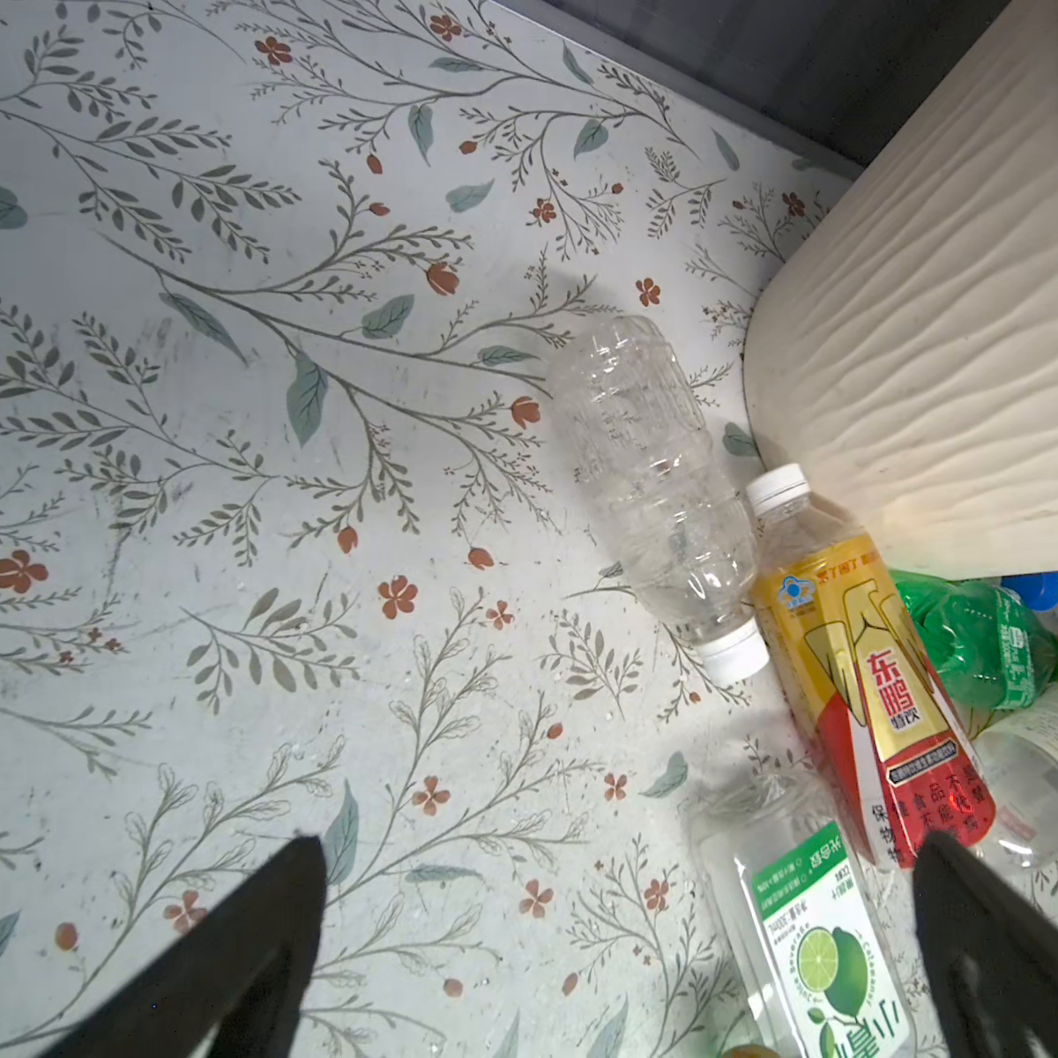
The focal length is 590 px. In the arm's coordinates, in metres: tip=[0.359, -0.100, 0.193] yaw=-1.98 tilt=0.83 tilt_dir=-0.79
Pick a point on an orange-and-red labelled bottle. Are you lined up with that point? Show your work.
Orange-and-red labelled bottle: at (860, 677)
Going straight down, the gripper lands at: (452, 776)
Offset right in the picture ≈ 0.171 m
Offset up in the picture ≈ 0.038 m
Picture right, in the arm's axes = (cos(yaw), sin(yaw)) = (cos(-1.98), sin(-1.98)) = (-0.398, -0.917)
Picture up, in the arm's axes = (-sin(yaw), cos(yaw)) = (0.917, -0.398)
Move = offset right · picture right + offset up · picture up = 0.171 · (-0.398, -0.917) + 0.038 · (0.917, -0.398) = (-0.033, -0.172) m
New position = tip + move = (0.359, -0.100) + (-0.033, -0.172) = (0.326, -0.272) m
Distance to move = √((-0.033)² + (-0.172)²) = 0.175 m
Lined up (within 0.02 m)? 0.175 ≥ 0.02, so no
